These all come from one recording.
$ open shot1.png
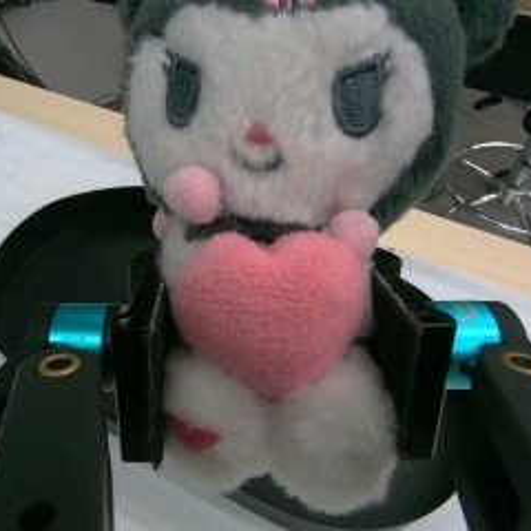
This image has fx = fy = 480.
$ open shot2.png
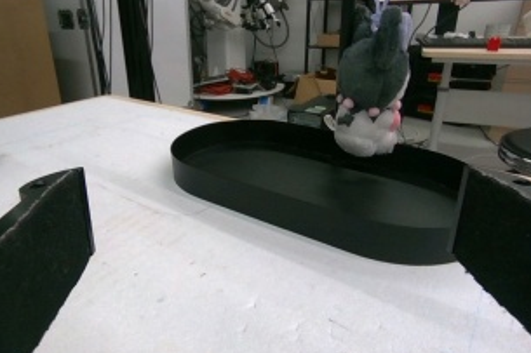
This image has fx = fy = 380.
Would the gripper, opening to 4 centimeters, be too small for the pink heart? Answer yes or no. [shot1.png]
No.
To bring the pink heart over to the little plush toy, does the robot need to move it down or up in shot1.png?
Up.
